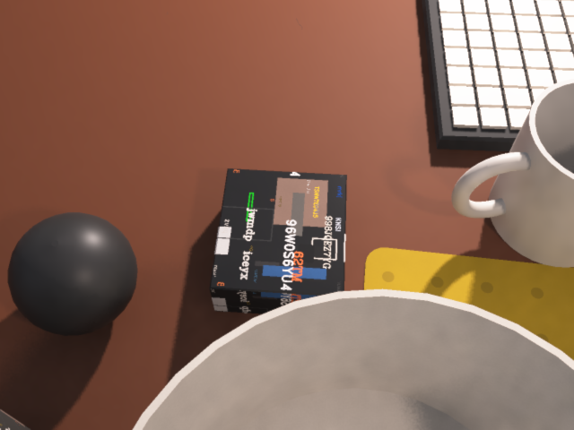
**Question:** Camera distance of the mug at (535, 185)? (Unit: mm)
**Answer:** That's 334 mm.

**Question:** how far away is the ball at (72, 273) from the camera in this shot
(Unit: mm)
**Answer:** I'd estimate 304 mm.

**Question:** How far away does the point at (300, 395) sit from the point where this was shot? (Unit: mm)
**Answer:** Its depth is about 328 mm.

